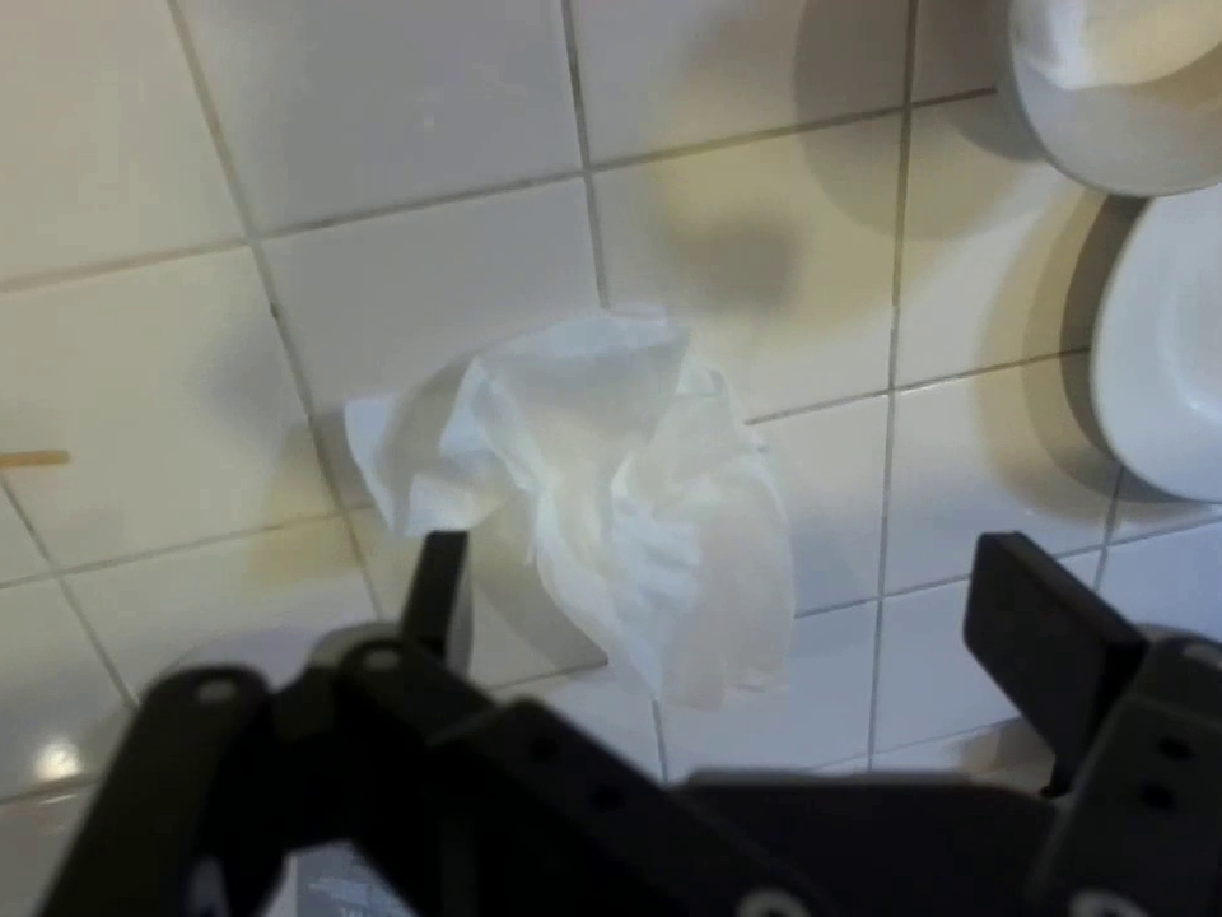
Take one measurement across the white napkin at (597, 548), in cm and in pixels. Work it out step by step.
Actual size ≈ 15.4 cm
Edges: (512, 339), (658, 699)
Size in pixels = √((658 − 512)² + (699 − 339)²) = 388 px
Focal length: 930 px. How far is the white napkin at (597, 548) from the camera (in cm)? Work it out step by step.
Depth = focal length × actual size / size in pixels = 930 × 15.4 / 388 = 36.9 cm
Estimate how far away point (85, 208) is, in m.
0.289
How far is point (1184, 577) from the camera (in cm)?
46.4
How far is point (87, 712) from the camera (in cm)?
39.7
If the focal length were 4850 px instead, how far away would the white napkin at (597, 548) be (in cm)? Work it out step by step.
Depth = focal length × actual size / size in pixels = 4850 × 15.4 / 388 = 192.5 cm
